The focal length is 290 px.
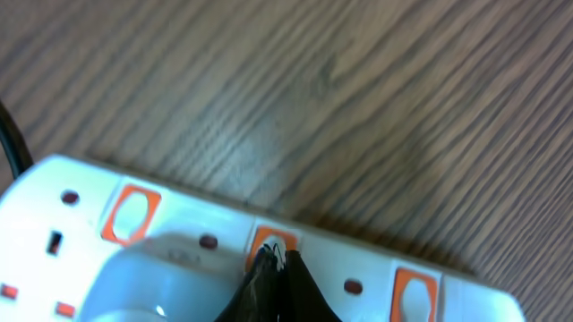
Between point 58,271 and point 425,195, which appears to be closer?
point 58,271

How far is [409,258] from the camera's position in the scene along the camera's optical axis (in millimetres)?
110

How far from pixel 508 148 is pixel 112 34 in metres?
0.189

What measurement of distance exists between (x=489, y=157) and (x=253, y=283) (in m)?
0.120

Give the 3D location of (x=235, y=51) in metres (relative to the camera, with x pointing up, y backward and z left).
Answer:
(0.050, -0.134, 0.022)

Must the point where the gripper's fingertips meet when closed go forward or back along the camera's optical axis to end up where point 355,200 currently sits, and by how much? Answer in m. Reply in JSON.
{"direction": "forward", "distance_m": 0.034}

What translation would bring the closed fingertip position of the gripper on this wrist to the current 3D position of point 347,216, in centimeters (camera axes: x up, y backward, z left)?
(0.9, -3.4, -2.9)

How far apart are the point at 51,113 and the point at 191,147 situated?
68 mm

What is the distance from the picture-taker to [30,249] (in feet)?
0.346

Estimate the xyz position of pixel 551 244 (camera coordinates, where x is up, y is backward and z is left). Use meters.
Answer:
(-0.037, -0.126, -0.117)

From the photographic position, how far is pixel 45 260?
4.14 inches

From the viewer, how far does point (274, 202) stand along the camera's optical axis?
0.425ft

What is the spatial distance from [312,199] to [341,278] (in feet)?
0.121

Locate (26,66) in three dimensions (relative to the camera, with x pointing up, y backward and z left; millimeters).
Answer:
(44, -135, 121)

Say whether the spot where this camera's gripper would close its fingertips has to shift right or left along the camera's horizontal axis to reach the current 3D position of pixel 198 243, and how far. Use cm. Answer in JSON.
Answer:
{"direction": "left", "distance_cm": 3.1}

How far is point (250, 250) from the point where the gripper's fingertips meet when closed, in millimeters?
16

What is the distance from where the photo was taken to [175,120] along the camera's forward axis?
0.434ft

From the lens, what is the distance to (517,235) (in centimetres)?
12.7

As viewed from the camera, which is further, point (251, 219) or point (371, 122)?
point (371, 122)

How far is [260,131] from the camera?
0.131 m

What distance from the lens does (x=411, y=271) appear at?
0.350 feet

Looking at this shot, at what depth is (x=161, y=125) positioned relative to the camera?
13.2 centimetres

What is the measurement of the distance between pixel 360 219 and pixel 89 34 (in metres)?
0.152

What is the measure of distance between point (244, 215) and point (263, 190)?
22mm

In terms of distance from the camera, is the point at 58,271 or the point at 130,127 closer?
the point at 58,271
